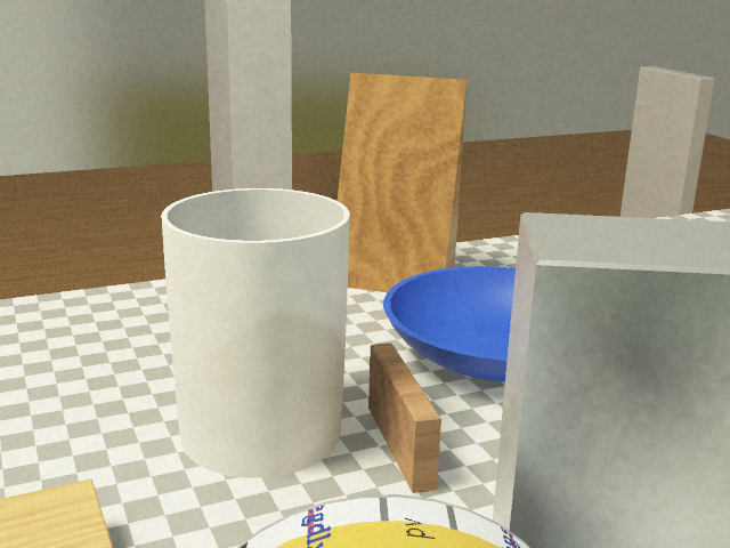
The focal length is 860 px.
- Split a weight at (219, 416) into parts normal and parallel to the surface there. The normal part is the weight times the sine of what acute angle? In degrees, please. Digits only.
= 2
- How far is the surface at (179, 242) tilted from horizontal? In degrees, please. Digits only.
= 90
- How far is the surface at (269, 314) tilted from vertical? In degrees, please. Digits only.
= 1
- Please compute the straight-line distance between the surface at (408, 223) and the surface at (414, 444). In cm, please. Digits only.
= 18.3
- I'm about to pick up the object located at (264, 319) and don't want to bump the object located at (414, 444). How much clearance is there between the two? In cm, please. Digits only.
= 1.2
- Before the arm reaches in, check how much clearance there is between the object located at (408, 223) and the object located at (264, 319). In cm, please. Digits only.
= 11.6
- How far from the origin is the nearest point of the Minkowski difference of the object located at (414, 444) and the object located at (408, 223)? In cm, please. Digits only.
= 11.3
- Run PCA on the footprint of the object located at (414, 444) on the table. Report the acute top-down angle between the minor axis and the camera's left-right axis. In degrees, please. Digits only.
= 15
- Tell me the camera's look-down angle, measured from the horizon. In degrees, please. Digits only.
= 21
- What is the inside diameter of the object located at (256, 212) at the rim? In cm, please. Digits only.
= 5.7
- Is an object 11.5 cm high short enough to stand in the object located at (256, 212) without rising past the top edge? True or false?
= False.
